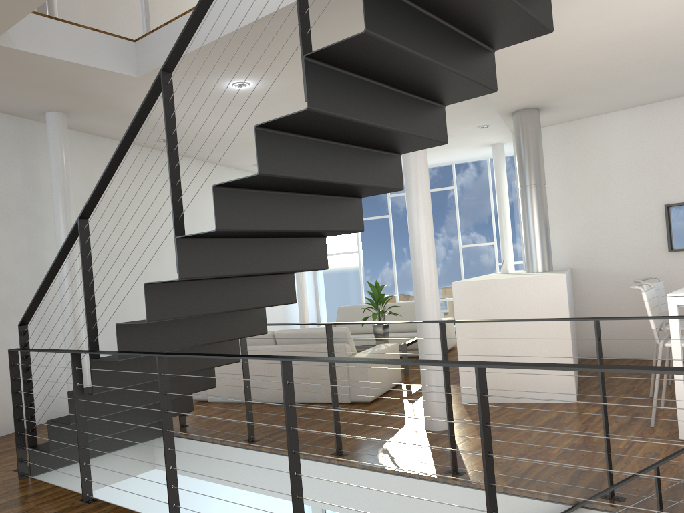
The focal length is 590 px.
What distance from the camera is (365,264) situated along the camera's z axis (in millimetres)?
9101

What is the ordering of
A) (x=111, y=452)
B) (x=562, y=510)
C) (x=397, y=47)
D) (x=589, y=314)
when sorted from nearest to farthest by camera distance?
(x=397, y=47) < (x=562, y=510) < (x=111, y=452) < (x=589, y=314)

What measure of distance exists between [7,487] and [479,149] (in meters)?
6.28

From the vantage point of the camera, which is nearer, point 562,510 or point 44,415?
point 562,510

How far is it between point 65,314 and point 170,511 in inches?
107

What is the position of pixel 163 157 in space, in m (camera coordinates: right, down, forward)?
(-1.87, -1.20, 6.21)

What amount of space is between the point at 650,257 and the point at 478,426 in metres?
2.70

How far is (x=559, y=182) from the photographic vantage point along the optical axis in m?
5.59

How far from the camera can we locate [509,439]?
10.5 feet

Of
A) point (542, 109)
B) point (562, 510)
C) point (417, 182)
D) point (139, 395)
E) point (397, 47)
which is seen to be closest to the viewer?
point (397, 47)

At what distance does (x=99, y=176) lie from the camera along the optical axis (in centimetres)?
536

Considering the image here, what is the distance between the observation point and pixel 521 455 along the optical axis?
9.54ft

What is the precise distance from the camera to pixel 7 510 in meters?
2.75

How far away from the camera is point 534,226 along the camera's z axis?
4.89 meters

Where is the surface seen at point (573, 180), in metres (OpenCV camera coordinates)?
(2.15, -0.86, 5.51)

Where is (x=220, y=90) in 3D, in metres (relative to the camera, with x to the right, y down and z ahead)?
(-0.90, -1.35, 4.41)

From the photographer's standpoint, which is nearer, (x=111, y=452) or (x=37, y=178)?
(x=111, y=452)

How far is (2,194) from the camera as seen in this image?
14.6 feet

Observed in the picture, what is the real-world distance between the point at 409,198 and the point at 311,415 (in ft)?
5.49

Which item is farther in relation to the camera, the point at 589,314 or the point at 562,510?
the point at 589,314

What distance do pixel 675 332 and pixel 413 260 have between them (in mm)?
1410

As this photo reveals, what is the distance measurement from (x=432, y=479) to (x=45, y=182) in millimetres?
3901

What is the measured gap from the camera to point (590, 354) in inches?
216
